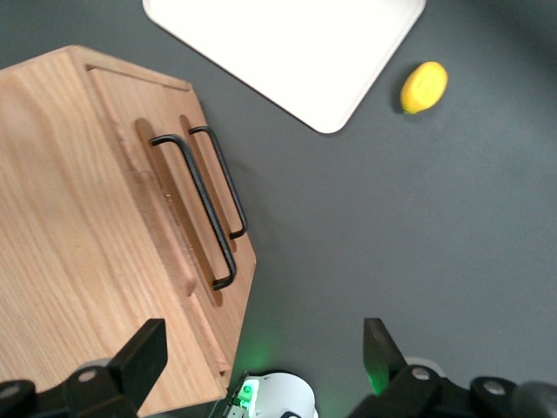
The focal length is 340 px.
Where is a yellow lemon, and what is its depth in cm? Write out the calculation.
Location: (424, 87)
Edge pixels: (410, 75), (436, 102)
Size in pixels = sqrt((436 - 410)^2 + (102 - 75)^2) = 37 px
Real size ≈ 5.9 cm
Distance = focal length * real size / size in pixels = 340 * 5.9 / 37 = 54.2 cm
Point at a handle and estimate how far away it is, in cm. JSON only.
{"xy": [219, 283], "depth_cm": 36.3}
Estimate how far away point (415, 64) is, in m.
0.546
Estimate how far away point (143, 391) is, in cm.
11.9
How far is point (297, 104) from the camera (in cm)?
56.7
